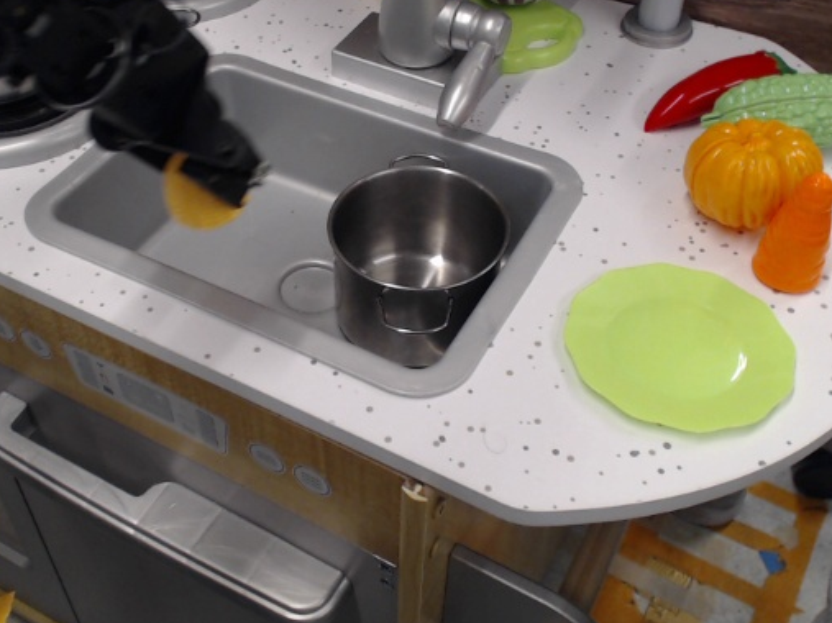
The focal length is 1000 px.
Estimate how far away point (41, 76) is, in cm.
34.4
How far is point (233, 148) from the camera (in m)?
0.39
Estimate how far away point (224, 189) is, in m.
0.42
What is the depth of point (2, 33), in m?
0.33
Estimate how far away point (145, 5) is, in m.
0.36
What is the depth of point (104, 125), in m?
0.43
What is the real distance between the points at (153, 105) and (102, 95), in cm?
3.4
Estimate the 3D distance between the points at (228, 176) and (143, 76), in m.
0.06
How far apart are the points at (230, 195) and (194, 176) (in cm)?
2.5
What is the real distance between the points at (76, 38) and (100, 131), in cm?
8.7
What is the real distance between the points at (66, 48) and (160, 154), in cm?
11.7
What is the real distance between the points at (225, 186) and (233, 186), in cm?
2.2
